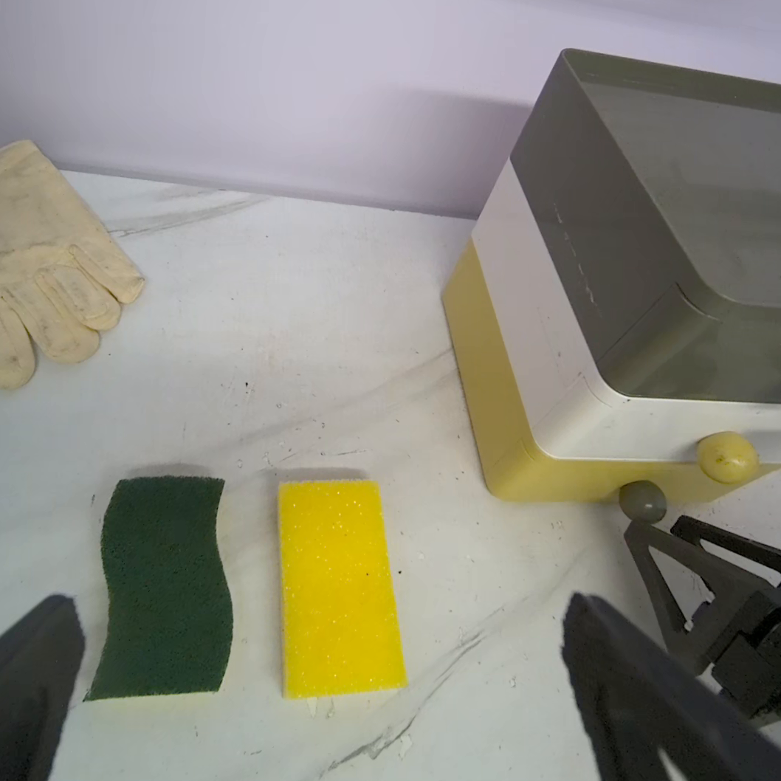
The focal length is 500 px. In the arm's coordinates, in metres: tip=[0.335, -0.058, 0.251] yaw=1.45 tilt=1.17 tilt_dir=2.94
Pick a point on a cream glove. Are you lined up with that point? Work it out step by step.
Cream glove: at (6, 251)
Spot straight below the gripper: (254, 725)
Offset right in the image ≈ -0.231 m
Offset up in the image ≈ 0.296 m
Image right, in the arm's axes = (cos(yaw), sin(yaw)) = (cos(1.45), sin(1.45)) = (0.121, 0.993)
Image up, in the arm's axes = (-sin(yaw), cos(yaw)) = (-0.993, 0.121)
Move = offset right · image right + offset up · image up = -0.231 · (0.121, 0.993) + 0.296 · (-0.993, 0.121) = (-0.322, -0.194) m
New position = tip + move = (0.335, -0.058) + (-0.322, -0.194) = (0.013, -0.252) m
Distance to move = √((-0.322)² + (-0.194)²) = 0.376 m
Lined up (within 0.02 m)? 0.376 ≥ 0.02, so no
